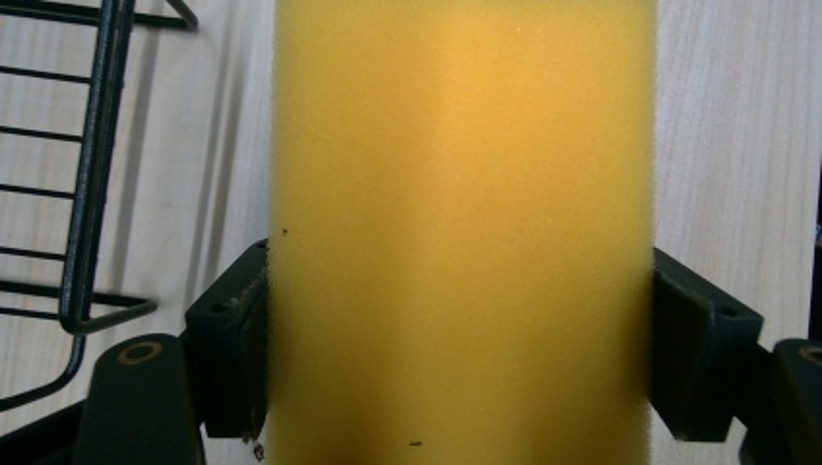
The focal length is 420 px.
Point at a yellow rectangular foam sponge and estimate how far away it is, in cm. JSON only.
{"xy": [460, 223], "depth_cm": 6.8}
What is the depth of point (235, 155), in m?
0.157
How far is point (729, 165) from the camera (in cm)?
15.7
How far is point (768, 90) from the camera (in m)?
0.158
